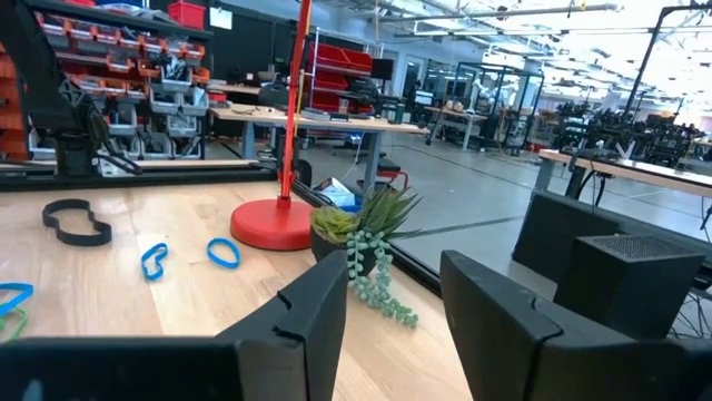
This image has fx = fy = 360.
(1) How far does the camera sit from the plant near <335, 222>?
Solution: Approximately 17.5 inches.
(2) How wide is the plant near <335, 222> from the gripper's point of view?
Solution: Just about 2.2 inches.
